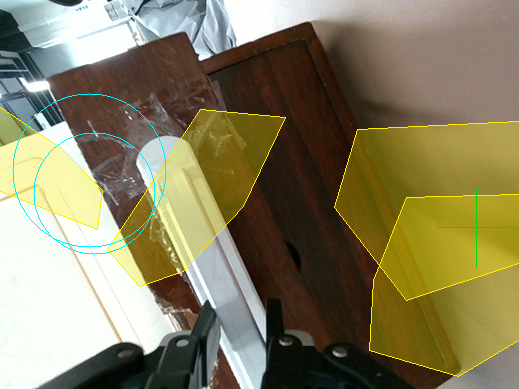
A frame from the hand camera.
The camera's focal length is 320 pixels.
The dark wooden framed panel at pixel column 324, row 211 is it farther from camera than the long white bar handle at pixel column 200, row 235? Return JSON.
{"value": true}
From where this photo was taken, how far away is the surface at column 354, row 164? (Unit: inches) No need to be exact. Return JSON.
{"value_in": 11}
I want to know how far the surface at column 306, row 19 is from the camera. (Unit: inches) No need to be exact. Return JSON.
{"value_in": 12}
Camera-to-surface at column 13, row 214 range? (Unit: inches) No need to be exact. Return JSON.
{"value_in": 9}
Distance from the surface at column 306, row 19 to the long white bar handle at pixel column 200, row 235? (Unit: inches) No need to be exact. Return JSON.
{"value_in": 10}
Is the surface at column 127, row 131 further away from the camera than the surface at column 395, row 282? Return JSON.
{"value": false}
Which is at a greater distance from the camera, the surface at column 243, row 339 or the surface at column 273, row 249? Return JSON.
{"value": "surface at column 273, row 249"}
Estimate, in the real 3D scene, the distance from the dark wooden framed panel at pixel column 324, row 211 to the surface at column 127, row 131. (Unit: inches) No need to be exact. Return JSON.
{"value_in": 7}
